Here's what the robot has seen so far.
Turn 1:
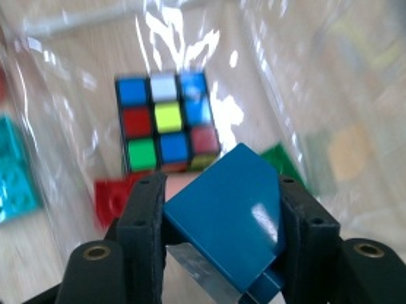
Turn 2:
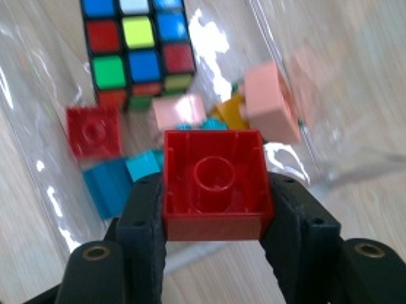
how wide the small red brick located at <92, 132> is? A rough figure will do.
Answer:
About 31 millimetres.
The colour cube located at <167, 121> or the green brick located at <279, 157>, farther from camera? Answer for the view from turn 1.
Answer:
The green brick.
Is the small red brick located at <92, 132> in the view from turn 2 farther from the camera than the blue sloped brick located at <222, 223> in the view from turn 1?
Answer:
Yes.
